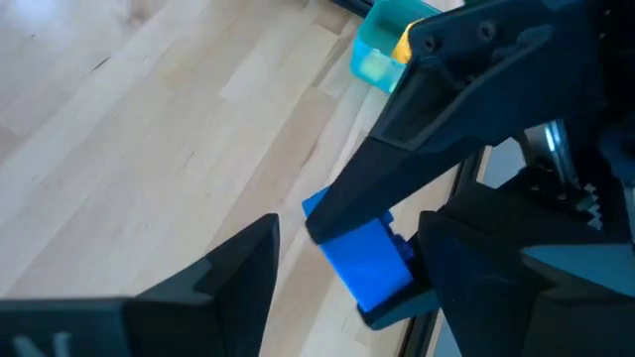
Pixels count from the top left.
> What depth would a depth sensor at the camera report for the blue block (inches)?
Close to 4 inches.
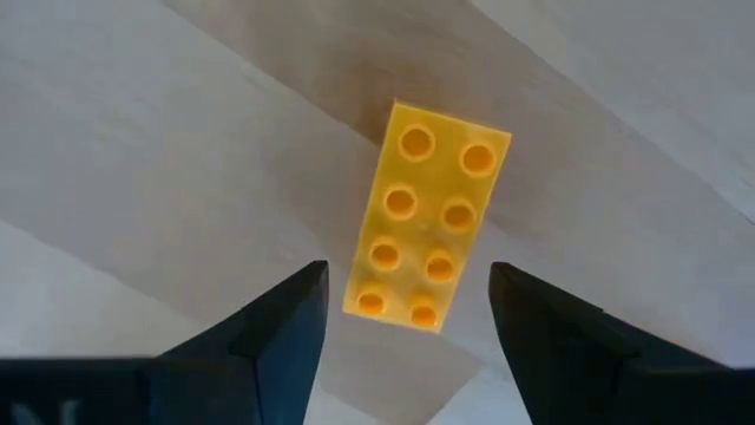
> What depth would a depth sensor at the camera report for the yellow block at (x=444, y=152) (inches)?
Close to 4 inches.
